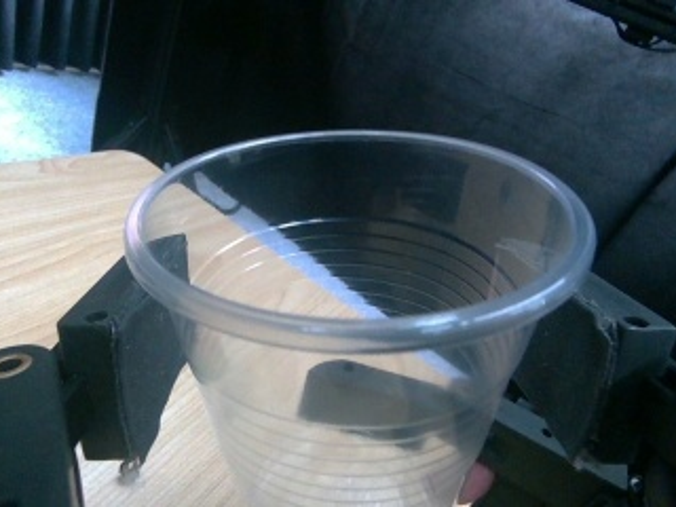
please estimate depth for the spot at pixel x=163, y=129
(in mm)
About 1296mm.

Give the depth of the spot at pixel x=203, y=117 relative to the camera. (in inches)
About 53.0in.

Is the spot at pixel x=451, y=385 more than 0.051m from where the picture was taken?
Yes.

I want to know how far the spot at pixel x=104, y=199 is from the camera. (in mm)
About 393mm.

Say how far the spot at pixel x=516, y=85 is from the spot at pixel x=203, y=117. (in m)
About 0.854m.

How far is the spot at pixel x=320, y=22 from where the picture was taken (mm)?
About 1150mm.

